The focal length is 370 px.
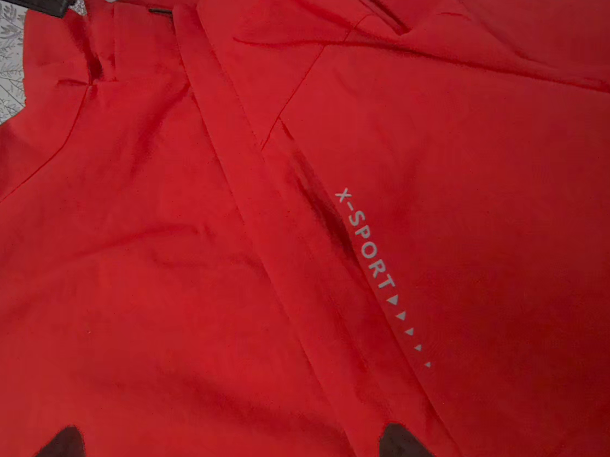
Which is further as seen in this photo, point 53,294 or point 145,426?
point 53,294

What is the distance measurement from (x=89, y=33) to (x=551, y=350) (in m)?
0.359

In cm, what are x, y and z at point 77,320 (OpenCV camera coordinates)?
(-14.9, 5.6, 21.5)

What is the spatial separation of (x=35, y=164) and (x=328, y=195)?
220 millimetres

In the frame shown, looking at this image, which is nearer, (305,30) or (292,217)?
(292,217)

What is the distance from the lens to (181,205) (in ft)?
0.784

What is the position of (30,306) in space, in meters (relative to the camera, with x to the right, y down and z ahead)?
(-0.187, 0.050, 0.217)

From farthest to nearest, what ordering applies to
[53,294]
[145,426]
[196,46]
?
[196,46] > [53,294] > [145,426]

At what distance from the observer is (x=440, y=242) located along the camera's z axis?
0.216 metres

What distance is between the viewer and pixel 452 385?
0.194 metres

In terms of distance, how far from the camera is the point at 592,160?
0.214m

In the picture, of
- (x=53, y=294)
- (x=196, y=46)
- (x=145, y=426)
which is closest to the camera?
(x=145, y=426)

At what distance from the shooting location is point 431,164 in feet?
0.738

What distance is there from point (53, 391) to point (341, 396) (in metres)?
0.175

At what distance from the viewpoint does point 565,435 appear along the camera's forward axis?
0.618 ft

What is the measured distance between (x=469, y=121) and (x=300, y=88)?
3.82 inches

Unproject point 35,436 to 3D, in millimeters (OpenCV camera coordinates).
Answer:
(-165, 120, 193)

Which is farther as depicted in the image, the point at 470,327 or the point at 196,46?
the point at 196,46

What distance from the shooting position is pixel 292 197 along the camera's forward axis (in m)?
0.227

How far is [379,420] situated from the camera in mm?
190

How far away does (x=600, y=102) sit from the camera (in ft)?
0.716

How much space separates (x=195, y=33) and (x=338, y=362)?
0.775 ft

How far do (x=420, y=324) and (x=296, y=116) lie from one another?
13.4 centimetres
